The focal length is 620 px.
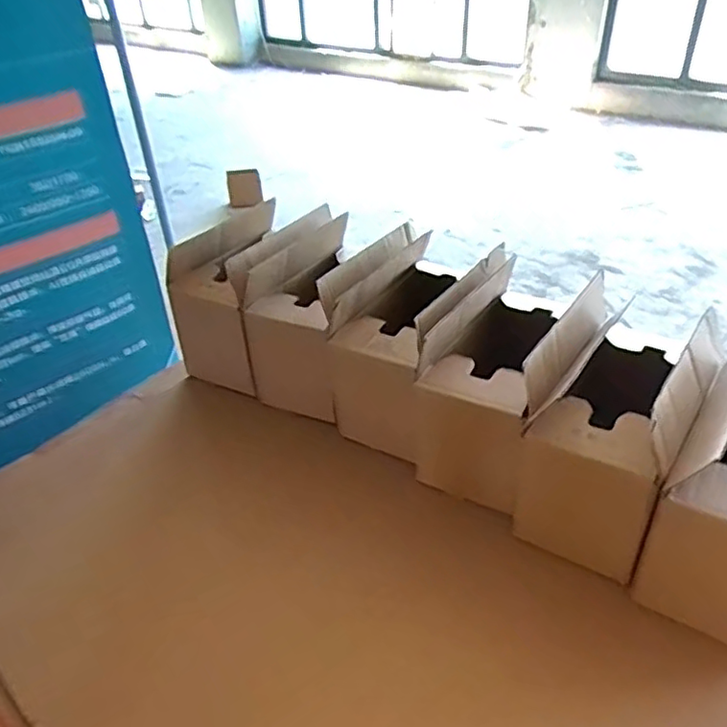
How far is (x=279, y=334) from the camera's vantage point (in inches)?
32.33

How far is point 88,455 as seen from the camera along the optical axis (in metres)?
0.845

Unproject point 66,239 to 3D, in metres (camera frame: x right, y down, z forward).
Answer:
(-0.521, -0.218, 1.081)

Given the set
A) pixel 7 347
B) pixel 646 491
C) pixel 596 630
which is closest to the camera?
pixel 646 491

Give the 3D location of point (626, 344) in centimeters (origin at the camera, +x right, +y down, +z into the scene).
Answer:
(29.2, -2.1, 68.2)

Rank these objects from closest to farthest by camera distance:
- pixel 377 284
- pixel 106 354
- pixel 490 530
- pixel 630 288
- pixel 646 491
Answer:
pixel 646 491 → pixel 490 530 → pixel 377 284 → pixel 106 354 → pixel 630 288

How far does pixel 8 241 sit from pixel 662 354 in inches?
39.54

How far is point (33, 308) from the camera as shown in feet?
3.520

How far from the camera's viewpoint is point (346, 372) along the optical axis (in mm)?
819

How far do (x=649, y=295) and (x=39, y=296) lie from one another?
2.242 m

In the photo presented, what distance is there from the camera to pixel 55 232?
3.440 feet

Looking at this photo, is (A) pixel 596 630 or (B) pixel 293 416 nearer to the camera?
(A) pixel 596 630

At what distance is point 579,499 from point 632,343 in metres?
0.192

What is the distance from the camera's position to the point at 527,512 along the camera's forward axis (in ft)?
2.222

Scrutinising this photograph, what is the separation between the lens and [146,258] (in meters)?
1.223

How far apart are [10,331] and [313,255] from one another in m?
0.576

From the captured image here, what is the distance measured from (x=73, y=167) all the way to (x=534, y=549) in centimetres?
93.5

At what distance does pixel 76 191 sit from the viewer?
3.414ft

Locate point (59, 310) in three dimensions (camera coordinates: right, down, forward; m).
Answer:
(-0.542, -0.095, 1.100)

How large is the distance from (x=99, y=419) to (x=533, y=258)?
2240mm

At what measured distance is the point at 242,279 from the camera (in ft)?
2.637

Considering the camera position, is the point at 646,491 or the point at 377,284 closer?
the point at 646,491

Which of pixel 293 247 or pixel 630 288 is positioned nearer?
pixel 293 247
